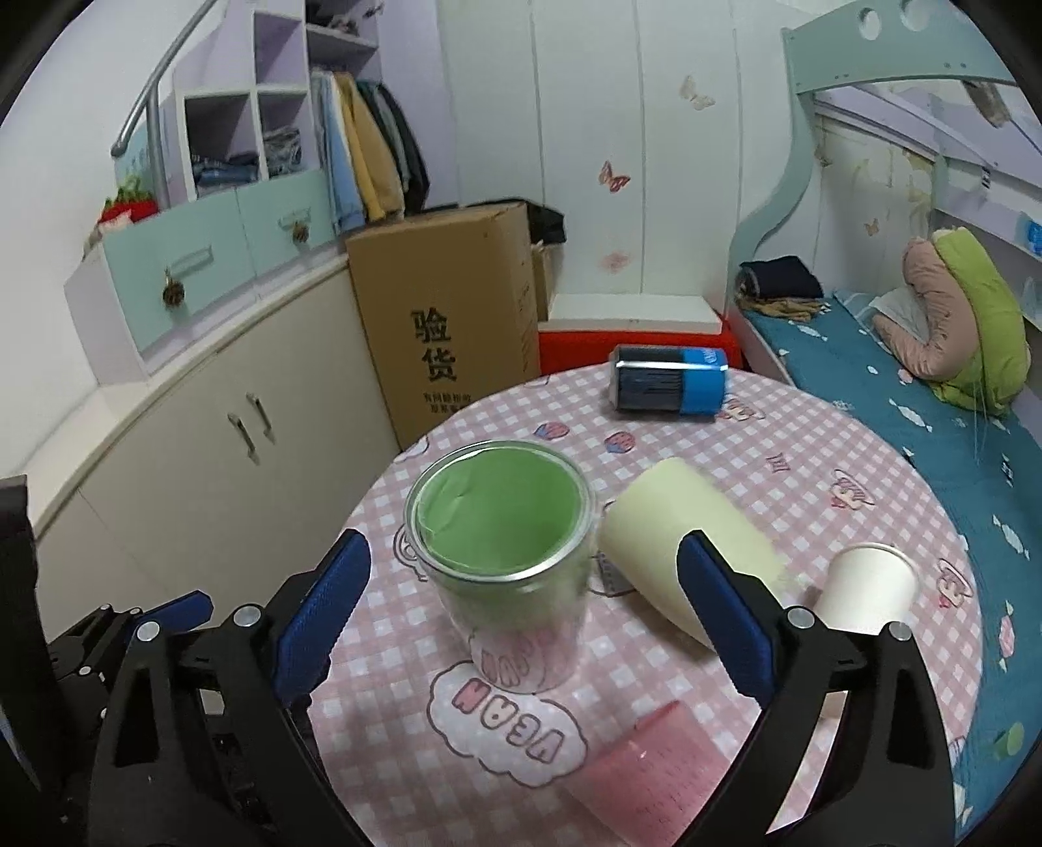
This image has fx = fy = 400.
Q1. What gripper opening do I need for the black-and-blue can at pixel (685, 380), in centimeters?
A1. 6.2 centimeters

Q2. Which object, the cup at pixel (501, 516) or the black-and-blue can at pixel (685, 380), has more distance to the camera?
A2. the black-and-blue can

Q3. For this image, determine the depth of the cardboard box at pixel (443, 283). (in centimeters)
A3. 96.0 centimeters

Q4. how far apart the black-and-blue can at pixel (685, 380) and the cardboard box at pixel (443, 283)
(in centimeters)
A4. 76.9 centimeters

